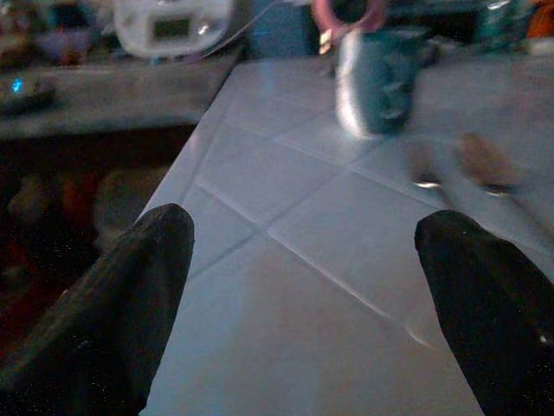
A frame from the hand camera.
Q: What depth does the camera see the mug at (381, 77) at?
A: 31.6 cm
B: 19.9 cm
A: A
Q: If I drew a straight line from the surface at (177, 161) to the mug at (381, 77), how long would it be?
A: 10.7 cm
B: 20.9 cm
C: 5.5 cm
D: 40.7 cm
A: B
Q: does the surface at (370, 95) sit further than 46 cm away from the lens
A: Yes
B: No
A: B
